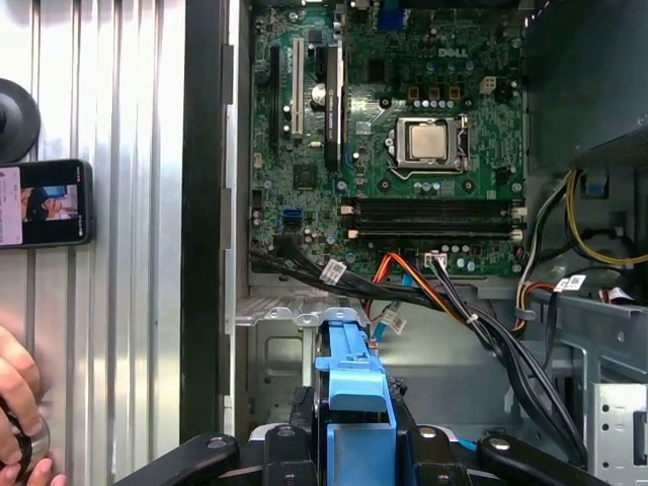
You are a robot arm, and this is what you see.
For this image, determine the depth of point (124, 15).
That's 38.0 centimetres.
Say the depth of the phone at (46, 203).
Its depth is about 36.8 centimetres.
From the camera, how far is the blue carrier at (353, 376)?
I'd estimate 12.7 centimetres.
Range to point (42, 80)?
The depth is 38.0 centimetres.
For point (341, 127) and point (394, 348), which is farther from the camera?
I'd go with point (394, 348).
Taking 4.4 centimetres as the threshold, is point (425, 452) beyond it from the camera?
Yes.
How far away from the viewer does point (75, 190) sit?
I'd say 36.6 centimetres.
